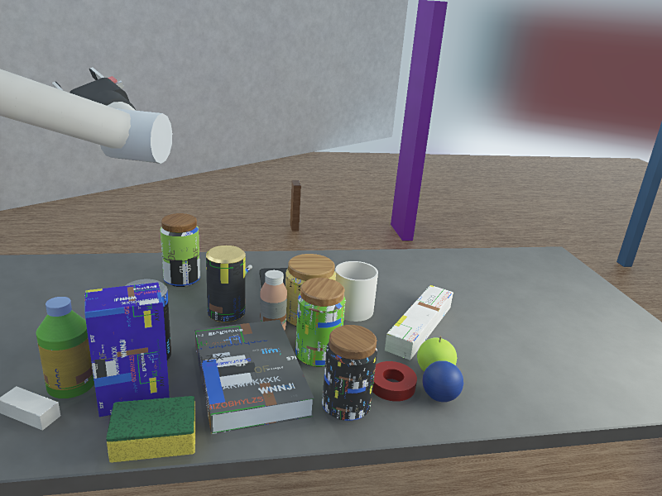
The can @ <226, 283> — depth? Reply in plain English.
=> 91.3 centimetres from the camera.
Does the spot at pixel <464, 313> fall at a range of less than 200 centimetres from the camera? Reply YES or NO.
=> YES
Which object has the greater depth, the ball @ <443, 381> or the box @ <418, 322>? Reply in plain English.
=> The box, I'd say.
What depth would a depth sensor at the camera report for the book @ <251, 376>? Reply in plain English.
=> Its depth is about 77.3 centimetres.
